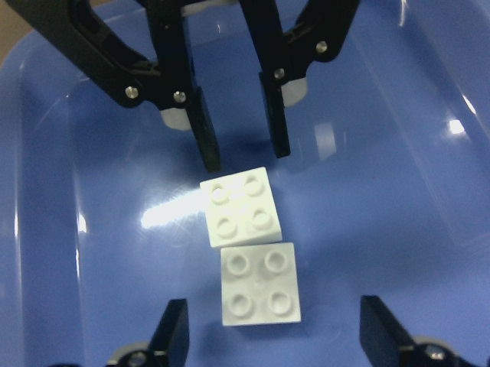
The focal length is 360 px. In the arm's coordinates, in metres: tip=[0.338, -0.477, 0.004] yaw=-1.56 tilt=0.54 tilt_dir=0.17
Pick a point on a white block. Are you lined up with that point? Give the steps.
White block: at (240, 208)
Where the gripper would land: (272, 311)
Error right in the image ≈ -0.012 m
Error up in the image ≈ 0.041 m
Image right, in the arm's axes = (cos(yaw), sin(yaw)) = (cos(-1.56), sin(-1.56)) = (0.011, -1.000)
Image up, in the arm's axes = (-sin(yaw), cos(yaw)) = (1.000, 0.011)
Move = error right × image right + error up × image up = -0.012 × (0.011, -1.000) + 0.041 × (1.000, 0.011) = (0.041, 0.012) m
Target = tip + move = (0.338, -0.477) + (0.041, 0.012) = (0.379, -0.465) m
Distance to move = √(0.041² + 0.012²) = 0.043 m
Lined up (within 0.02 m)? 0.043 ≥ 0.02, so no
